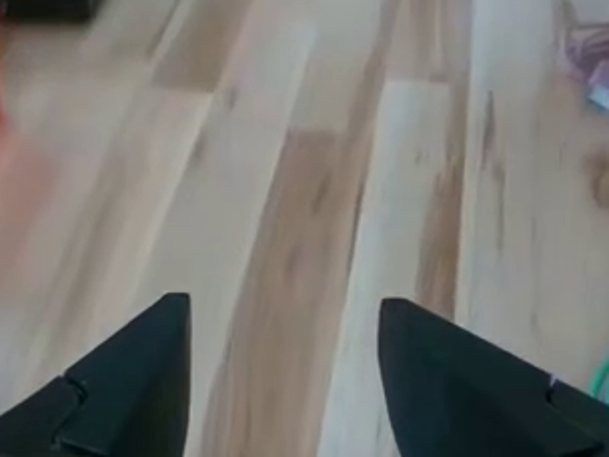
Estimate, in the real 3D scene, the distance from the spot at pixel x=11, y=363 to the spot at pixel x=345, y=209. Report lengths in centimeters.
About 16.1 cm.

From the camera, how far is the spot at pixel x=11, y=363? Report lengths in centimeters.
About 25.4 cm.

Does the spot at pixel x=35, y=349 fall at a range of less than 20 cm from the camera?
No.

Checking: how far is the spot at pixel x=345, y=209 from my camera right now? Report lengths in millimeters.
About 305 mm.

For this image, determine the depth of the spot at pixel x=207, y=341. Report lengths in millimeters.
About 263 mm.

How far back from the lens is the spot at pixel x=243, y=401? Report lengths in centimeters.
About 24.8 cm.

